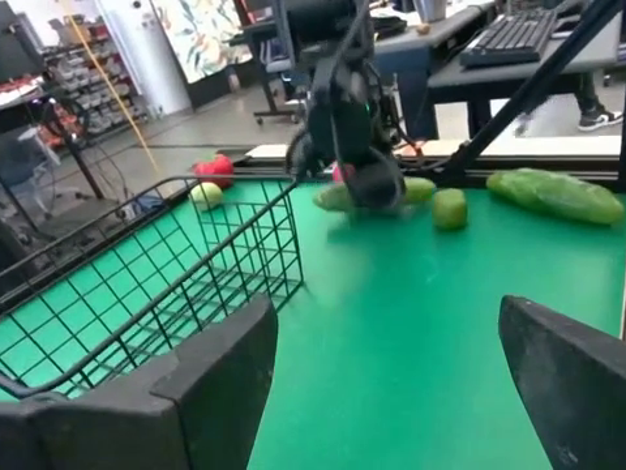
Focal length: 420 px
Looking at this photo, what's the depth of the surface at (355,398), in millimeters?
330 mm

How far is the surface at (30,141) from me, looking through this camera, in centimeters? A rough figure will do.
371 cm

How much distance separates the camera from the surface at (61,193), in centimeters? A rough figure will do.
393 cm

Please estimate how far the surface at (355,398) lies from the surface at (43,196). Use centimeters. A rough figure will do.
428 cm

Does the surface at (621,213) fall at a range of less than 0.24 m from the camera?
no

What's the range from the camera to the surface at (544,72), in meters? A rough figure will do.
0.45 m

